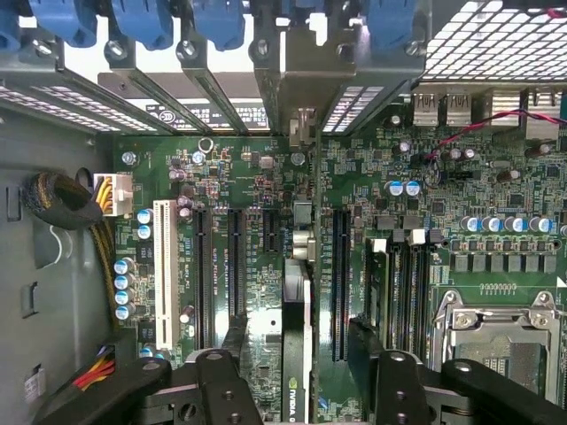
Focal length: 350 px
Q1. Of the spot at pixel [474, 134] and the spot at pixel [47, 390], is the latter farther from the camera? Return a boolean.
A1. false

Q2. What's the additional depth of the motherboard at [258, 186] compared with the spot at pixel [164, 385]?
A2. 0.112 meters

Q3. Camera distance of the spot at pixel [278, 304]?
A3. 0.210 meters

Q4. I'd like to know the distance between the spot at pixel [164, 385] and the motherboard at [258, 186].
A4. 0.130 meters

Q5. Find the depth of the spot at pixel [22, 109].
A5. 0.137 meters

